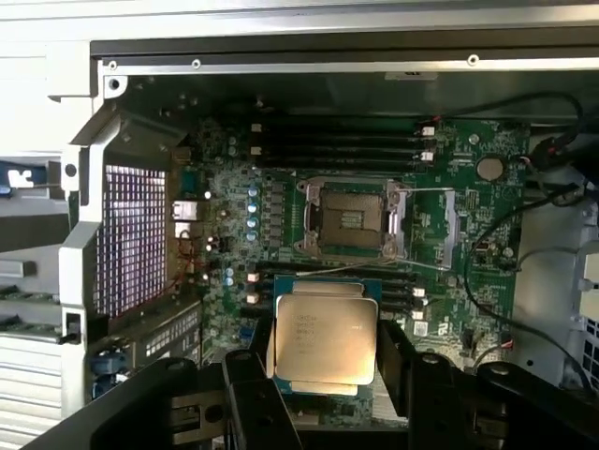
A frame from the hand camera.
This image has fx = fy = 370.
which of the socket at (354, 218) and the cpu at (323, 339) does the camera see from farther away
The socket
